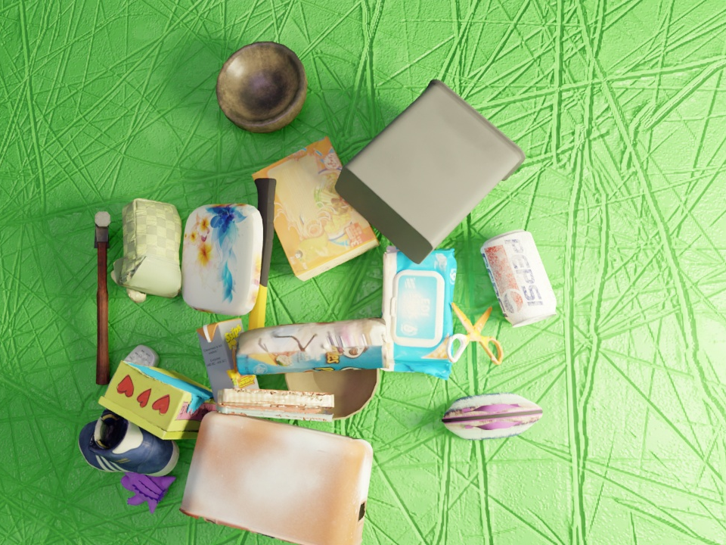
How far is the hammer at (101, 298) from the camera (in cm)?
123.3
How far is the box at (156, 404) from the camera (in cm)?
109.3
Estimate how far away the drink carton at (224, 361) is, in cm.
111.2
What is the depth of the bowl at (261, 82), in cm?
123.3
